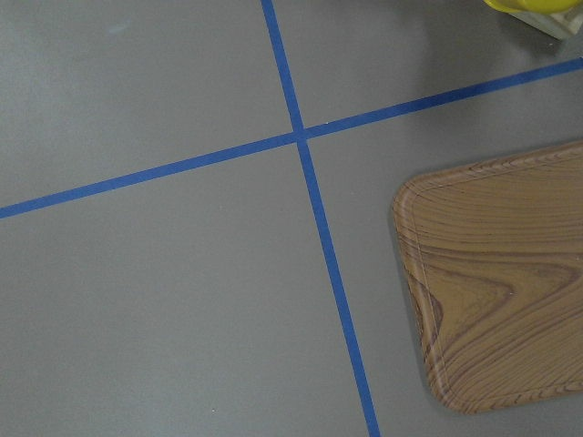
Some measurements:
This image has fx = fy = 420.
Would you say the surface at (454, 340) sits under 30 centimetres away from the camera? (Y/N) N
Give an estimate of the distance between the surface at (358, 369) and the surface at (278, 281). approximately 11.0 centimetres
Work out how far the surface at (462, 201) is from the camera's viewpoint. approximately 37.3 centimetres
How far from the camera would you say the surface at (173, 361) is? approximately 40.4 centimetres
